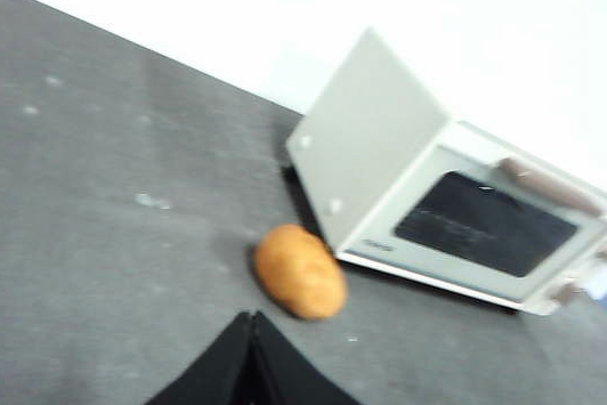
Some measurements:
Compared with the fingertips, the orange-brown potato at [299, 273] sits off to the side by 41 mm to the right.
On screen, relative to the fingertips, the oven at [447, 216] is higher.
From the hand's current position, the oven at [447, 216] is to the right.
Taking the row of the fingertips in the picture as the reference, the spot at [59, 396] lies below it.
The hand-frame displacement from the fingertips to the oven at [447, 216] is 193 mm to the right, 100 mm down and 376 mm forward.
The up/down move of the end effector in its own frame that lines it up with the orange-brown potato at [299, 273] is 121 mm down.
